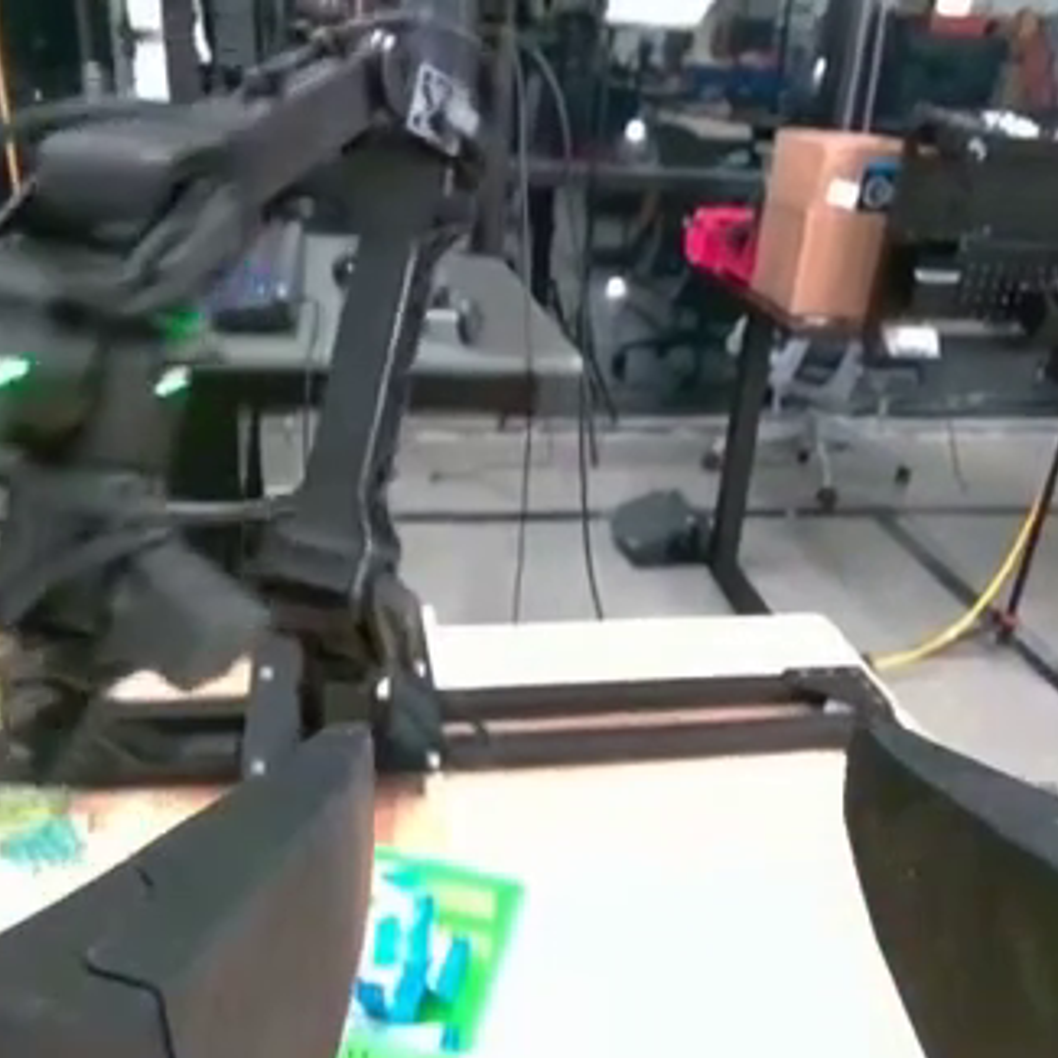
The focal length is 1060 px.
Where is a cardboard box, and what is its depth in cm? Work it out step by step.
Position in the image: (835, 167)
Edges: (805, 317), (840, 135)
Apparent size = √((840 - 805)² + (317 - 135)²) = 185 px
Actual size ≈ 37.5 cm
Distance = focal length × actual size / apparent size = 1060 × 37.5 / 185 = 214.9 cm
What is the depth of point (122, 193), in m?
0.367
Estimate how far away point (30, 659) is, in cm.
38.3
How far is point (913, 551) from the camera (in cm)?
311.2
